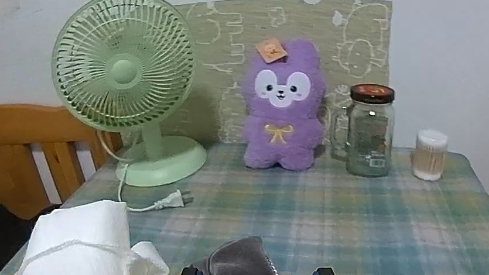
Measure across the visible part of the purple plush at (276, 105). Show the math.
Physical span ≈ 12.4 cm
Endpoints: (246, 106), (320, 104)
Span in the image = √((320 − 246)² + (106 − 104)²) = 74 px
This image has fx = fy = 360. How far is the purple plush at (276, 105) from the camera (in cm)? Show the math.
Depth = focal length × physical span / span in the image = 360 × 12.4 / 74 = 60.3 cm
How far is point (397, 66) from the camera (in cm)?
59.1
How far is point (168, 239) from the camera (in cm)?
47.4
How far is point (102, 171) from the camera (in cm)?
66.1
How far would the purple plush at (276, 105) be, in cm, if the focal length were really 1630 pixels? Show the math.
Depth = focal length × physical span / span in the image = 1630 × 12.4 / 74 = 273.1 cm
